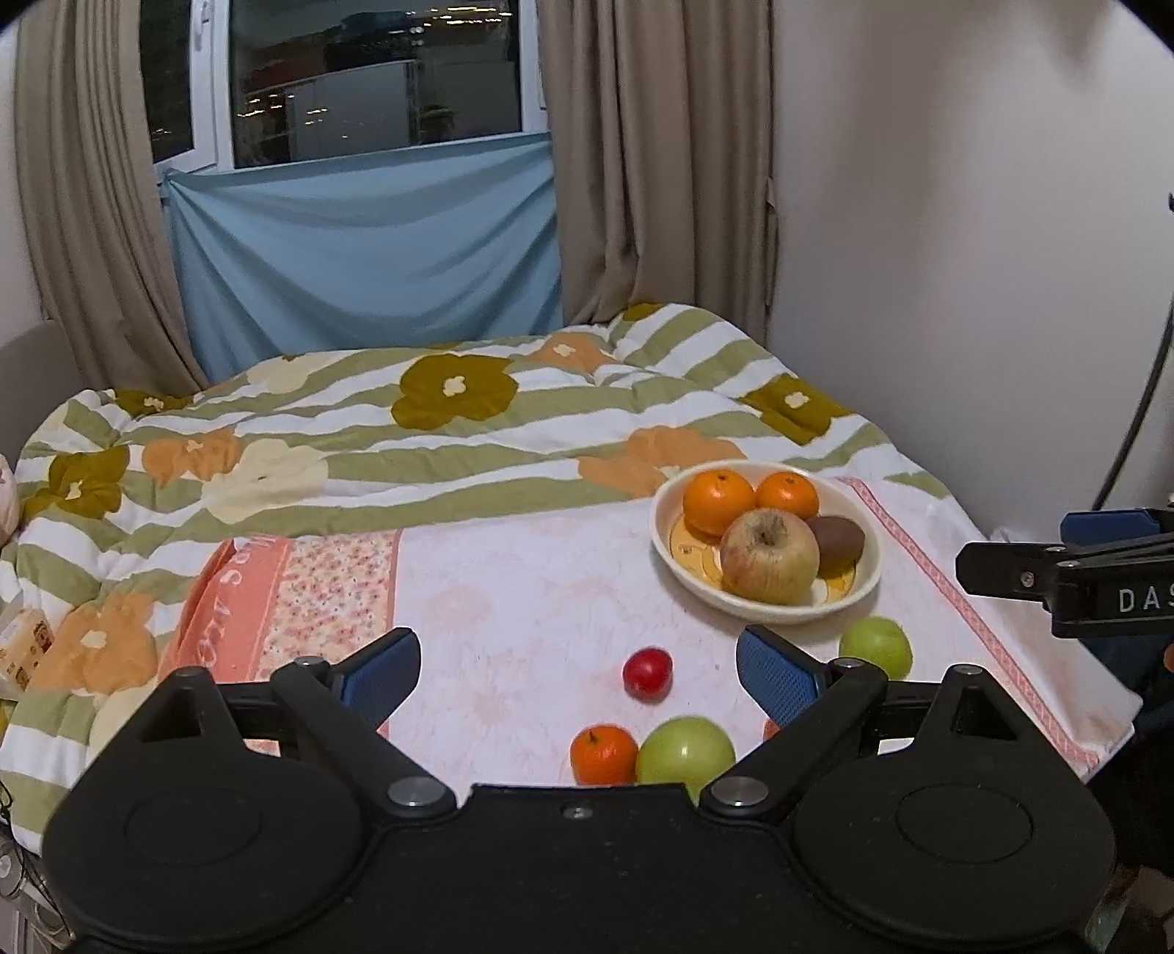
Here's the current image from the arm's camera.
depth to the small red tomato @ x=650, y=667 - 32.9 cm
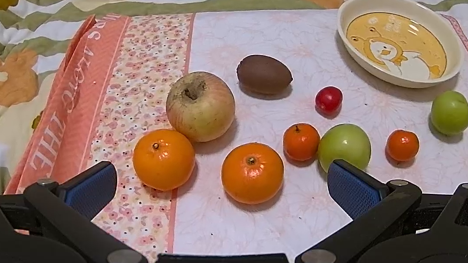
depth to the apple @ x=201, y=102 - 32.0 cm
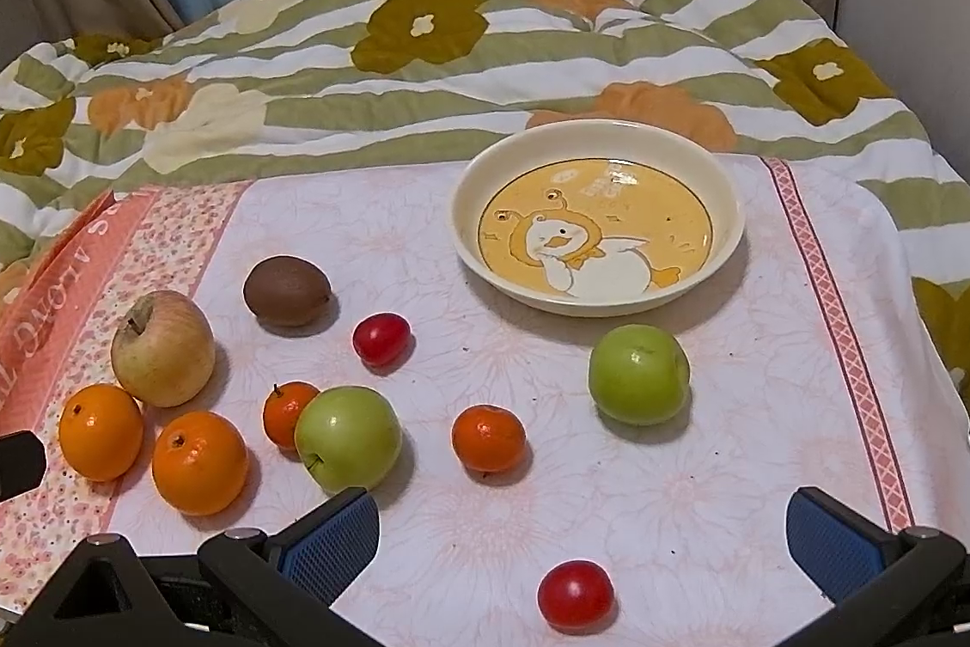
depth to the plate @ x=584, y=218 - 44.8 cm
